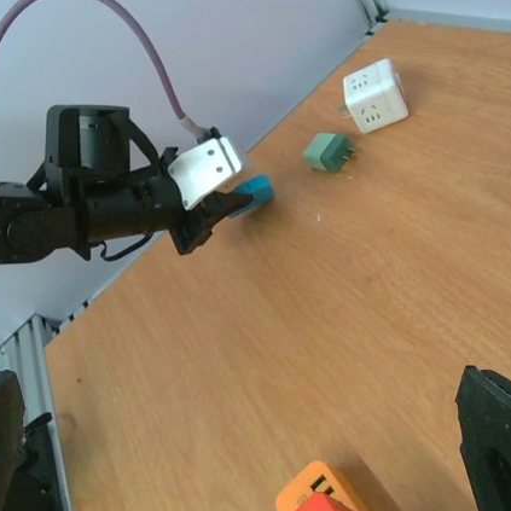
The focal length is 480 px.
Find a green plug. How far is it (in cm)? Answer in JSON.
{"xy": [329, 151], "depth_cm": 55.2}
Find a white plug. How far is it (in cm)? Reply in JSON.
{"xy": [375, 100], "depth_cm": 52.9}
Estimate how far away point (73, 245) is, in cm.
41.3
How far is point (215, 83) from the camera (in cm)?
70.7
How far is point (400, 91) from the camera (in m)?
0.53
